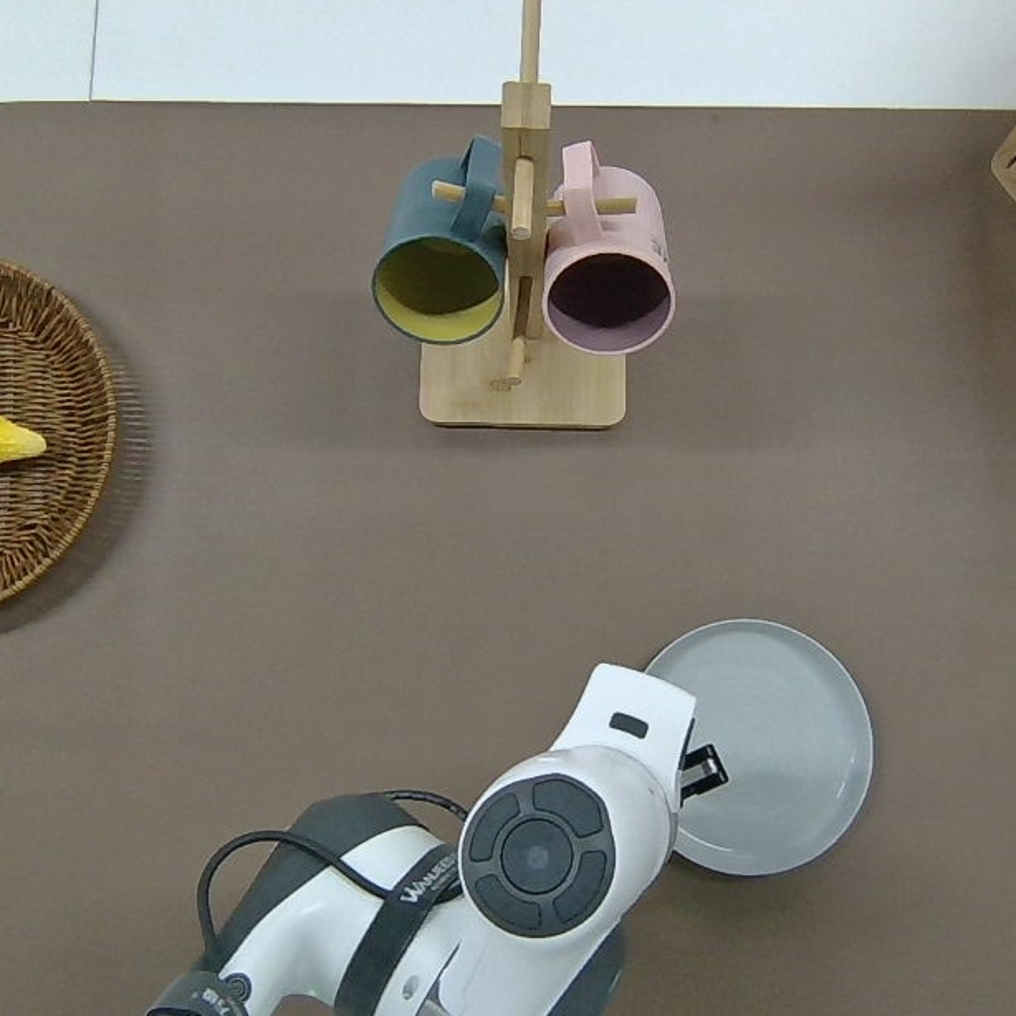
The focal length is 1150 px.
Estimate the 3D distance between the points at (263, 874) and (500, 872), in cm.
13.1
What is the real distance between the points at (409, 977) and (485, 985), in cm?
4.3
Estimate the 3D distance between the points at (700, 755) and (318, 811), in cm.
26.8
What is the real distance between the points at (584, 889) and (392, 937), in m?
0.107
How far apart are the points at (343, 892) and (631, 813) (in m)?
0.145
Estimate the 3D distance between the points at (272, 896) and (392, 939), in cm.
6.1
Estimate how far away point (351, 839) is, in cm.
56.7
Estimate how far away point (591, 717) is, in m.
0.654
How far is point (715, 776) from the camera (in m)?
0.740
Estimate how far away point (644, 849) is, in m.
0.539
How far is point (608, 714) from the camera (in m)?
0.654
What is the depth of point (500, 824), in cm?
50.9
